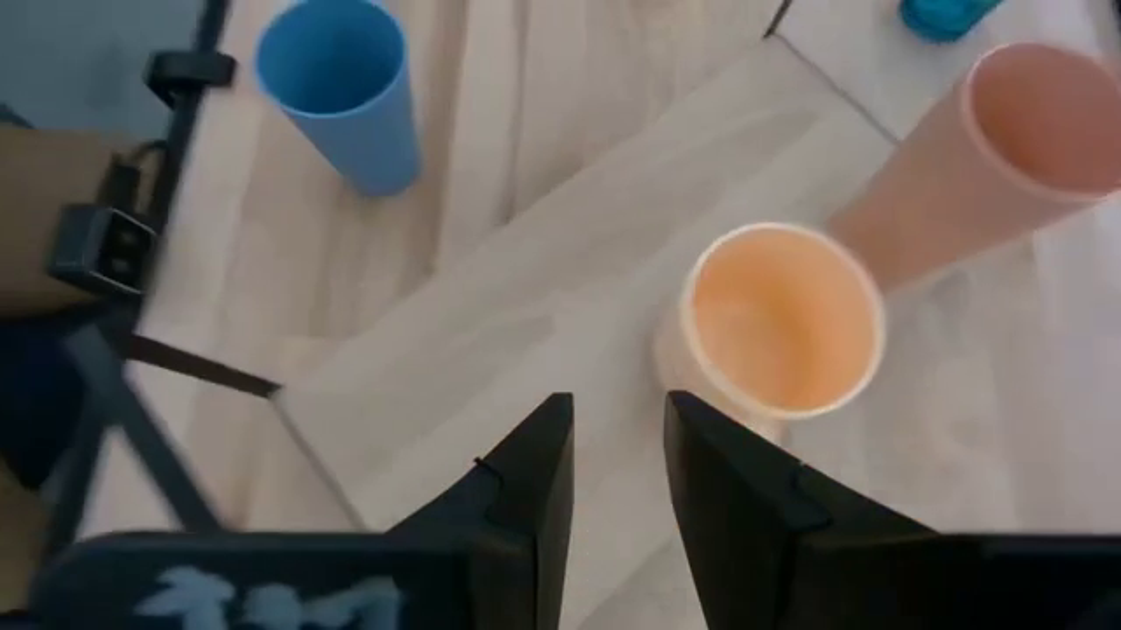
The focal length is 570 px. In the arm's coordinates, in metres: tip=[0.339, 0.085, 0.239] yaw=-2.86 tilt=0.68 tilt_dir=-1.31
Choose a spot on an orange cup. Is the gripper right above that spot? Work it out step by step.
Orange cup: at (987, 172)
Where the gripper would land: (575, 477)
Error right in the image ≈ 0.160 m
Error up in the image ≈ 0.110 m
Image right, in the arm's axes = (cos(yaw), sin(yaw)) = (cos(-2.86), sin(-2.86)) = (-0.961, -0.278)
Image up, in the arm's axes = (-sin(yaw), cos(yaw)) = (0.278, -0.961)
Move = error right × image right + error up × image up = 0.160 × (-0.961, -0.278) + 0.110 × (0.278, -0.961) = (-0.123, -0.150) m
New position = tip + move = (0.339, 0.085) + (-0.123, -0.150) = (0.216, -0.065) m
Length of the move = √((-0.123)² + (-0.150)²) = 0.194 m
Lined up (within 0.02 m)? 0.194 ≥ 0.02, so no
